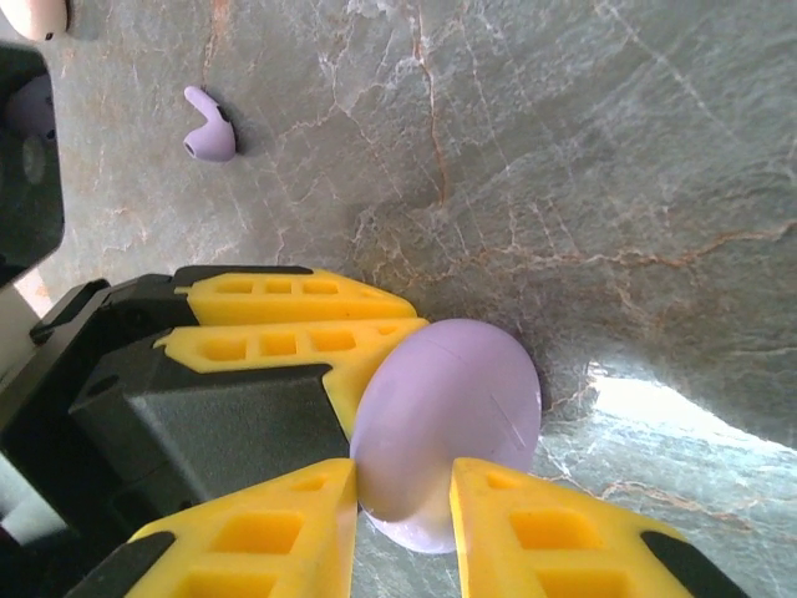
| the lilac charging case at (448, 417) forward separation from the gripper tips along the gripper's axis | 0.2 inches |
